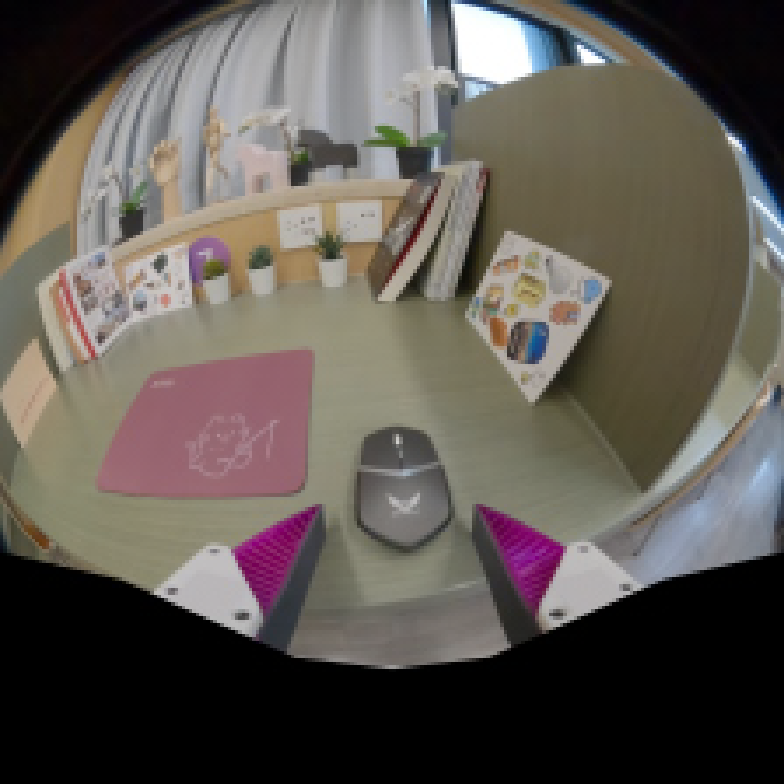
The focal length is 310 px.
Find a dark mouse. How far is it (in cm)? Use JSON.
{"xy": [404, 502], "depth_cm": 18.3}
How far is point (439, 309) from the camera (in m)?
0.475
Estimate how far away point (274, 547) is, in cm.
10.7
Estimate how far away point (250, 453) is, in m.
0.246
